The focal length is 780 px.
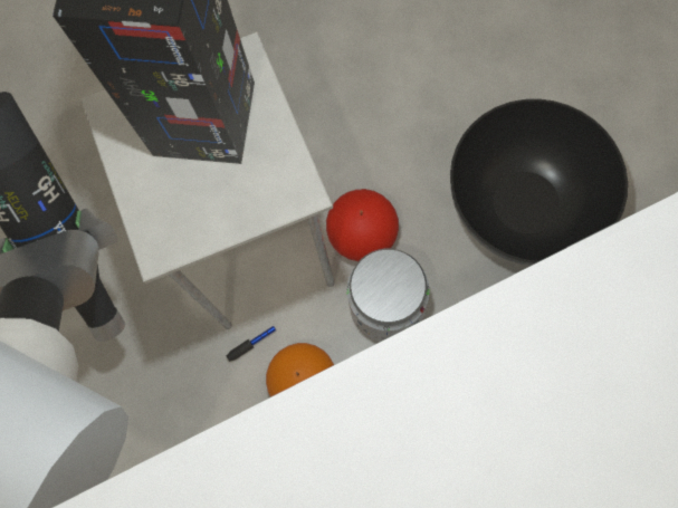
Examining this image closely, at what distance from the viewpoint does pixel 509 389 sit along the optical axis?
33.8 cm

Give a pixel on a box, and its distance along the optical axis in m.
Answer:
(158, 31), 0.423 m

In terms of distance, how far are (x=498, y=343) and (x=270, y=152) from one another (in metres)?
0.307

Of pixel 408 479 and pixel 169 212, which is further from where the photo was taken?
pixel 169 212

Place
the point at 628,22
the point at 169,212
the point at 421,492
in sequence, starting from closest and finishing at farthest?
the point at 421,492
the point at 169,212
the point at 628,22

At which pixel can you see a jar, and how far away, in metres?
(387, 294), 0.755 metres

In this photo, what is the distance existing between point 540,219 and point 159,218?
0.450 meters

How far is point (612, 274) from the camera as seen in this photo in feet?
1.147

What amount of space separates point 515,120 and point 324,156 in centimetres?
22.0

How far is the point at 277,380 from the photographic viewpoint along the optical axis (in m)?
0.773

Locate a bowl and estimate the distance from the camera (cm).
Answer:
[536, 179], 87.5 cm

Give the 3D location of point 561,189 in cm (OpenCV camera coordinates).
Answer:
(25.0, -7.3, 86.9)

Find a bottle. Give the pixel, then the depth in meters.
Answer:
(20, 185), 0.614 meters

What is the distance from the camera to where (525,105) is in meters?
0.831

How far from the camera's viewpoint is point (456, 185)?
2.733 feet

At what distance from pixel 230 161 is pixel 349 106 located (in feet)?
1.154

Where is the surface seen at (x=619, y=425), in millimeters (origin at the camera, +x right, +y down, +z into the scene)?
(120, 73, 331)

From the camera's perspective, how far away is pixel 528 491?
32.6 centimetres

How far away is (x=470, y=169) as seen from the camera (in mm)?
858

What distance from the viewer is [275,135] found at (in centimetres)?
60.3

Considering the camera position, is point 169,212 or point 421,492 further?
point 169,212
